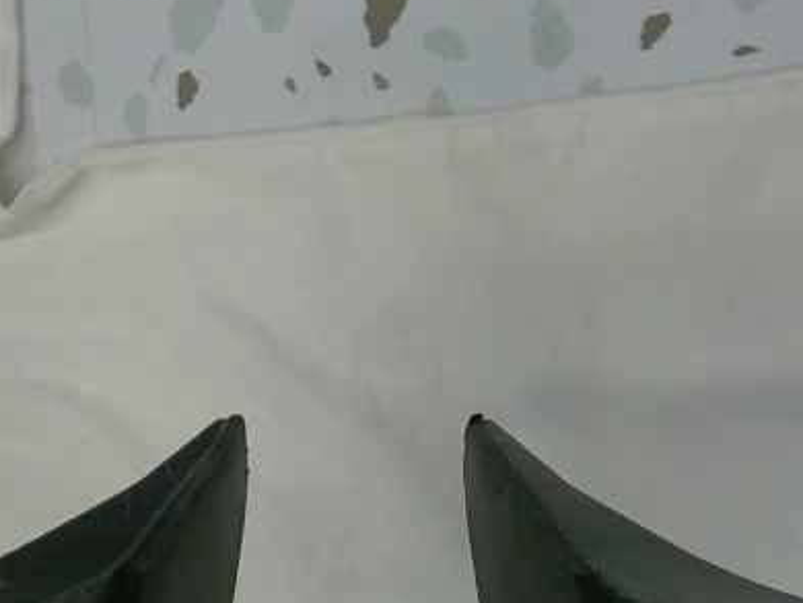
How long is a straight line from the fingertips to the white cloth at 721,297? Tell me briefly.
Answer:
Looks like 118 mm.
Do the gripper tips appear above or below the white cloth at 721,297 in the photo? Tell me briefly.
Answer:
The gripper tips appear below the white cloth at 721,297 in the photo.
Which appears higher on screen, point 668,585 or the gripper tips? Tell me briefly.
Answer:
In the image, the gripper tips appear higher than point 668,585.
